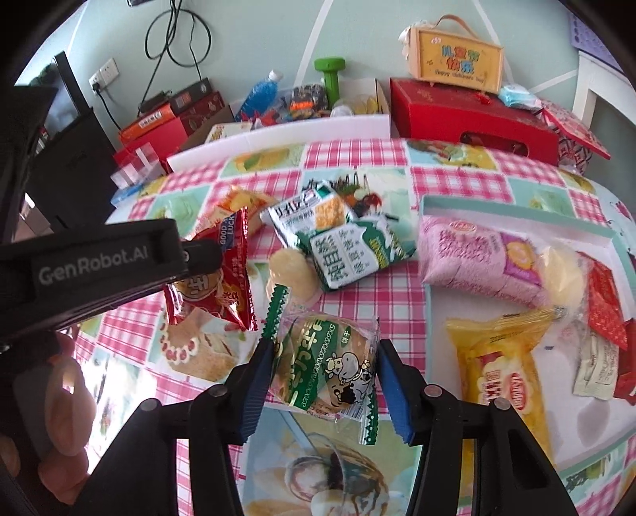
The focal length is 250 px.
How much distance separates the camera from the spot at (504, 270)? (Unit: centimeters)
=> 12.2 centimeters
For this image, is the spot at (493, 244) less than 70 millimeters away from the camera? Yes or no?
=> no
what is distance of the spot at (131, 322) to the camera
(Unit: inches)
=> 8.4 inches
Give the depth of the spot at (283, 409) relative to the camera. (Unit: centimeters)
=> 15.2 centimeters
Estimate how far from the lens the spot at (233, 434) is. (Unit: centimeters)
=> 6.1 centimeters
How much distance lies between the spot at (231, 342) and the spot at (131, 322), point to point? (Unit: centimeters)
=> 14.7 centimeters
